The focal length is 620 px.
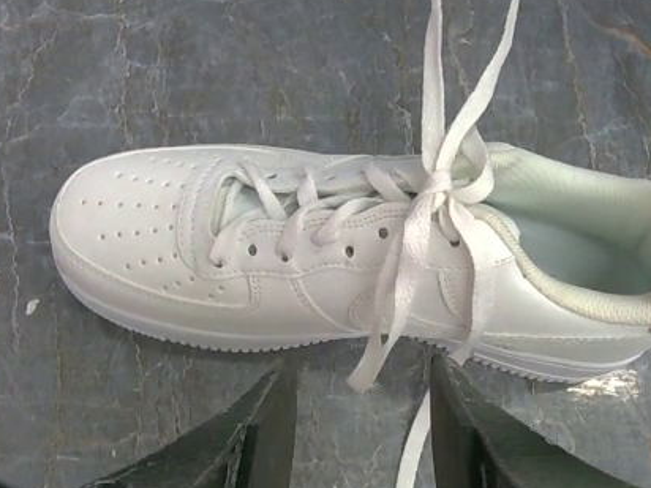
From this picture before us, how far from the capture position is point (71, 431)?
28.2 centimetres

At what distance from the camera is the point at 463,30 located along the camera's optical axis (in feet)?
1.24

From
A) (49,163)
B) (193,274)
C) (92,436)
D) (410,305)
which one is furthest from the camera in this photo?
(49,163)

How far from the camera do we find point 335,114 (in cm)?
35.1

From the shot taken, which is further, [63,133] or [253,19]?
[253,19]

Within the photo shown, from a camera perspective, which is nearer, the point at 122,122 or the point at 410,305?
the point at 410,305

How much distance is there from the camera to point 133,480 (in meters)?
0.08

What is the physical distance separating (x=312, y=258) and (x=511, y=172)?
0.08 m

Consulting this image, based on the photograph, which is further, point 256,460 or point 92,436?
point 92,436

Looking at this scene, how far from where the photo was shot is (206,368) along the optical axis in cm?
29.5

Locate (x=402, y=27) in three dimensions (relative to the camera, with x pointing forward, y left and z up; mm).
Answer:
(375, -46, 127)

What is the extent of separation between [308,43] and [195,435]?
0.31 m

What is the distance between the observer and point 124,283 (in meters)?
0.26

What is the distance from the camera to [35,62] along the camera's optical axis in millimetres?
352

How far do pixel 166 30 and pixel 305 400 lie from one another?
221mm

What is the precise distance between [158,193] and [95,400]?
103mm

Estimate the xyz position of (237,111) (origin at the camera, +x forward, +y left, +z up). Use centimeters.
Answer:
(34.8, 4.7, 7.1)

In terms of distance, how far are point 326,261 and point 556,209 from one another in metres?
0.10

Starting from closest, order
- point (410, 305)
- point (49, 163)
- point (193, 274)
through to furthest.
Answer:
point (410, 305)
point (193, 274)
point (49, 163)

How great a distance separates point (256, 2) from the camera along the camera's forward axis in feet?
1.23

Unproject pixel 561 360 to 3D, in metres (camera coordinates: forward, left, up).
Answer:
(0.264, -0.104, -0.052)

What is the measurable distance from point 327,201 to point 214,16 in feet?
0.61

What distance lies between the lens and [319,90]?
35.6cm
